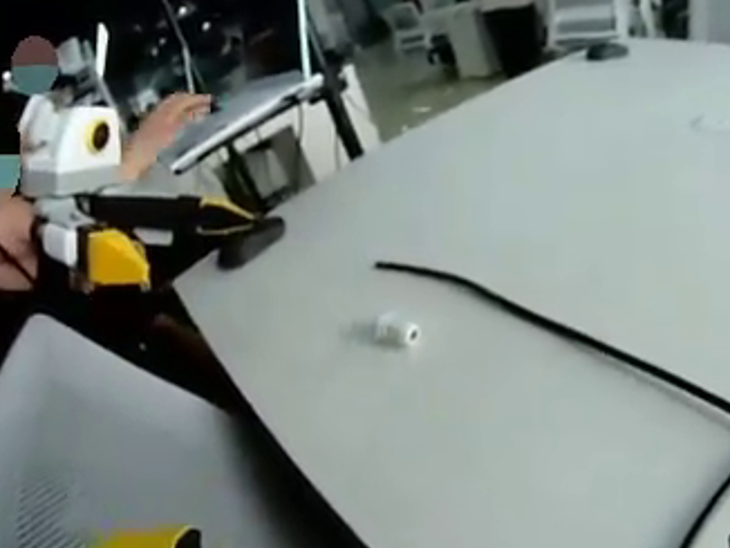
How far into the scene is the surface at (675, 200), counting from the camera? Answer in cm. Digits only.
36.4
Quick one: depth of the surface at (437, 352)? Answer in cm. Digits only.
32.4
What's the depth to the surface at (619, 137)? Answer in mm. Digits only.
512
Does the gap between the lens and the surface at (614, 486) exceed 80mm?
yes
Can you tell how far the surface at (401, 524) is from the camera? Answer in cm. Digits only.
22.4
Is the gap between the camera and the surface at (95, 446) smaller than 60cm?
yes
